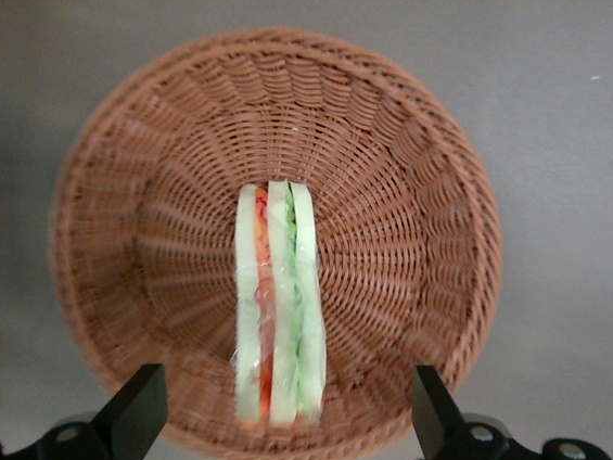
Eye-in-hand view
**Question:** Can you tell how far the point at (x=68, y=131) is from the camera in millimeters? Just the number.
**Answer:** 322

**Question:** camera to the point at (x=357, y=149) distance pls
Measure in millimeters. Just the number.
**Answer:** 299

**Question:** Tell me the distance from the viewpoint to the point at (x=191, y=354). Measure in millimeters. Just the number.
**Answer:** 333

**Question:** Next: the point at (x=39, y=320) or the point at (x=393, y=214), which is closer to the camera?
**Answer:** point at (x=393, y=214)

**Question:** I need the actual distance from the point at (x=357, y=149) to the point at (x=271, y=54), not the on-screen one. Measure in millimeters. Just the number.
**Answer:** 86

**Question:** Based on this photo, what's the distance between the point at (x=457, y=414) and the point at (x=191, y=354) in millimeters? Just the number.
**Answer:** 261

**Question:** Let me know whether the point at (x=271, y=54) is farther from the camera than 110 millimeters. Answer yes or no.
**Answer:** yes

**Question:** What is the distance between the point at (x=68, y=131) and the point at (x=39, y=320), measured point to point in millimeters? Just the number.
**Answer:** 156

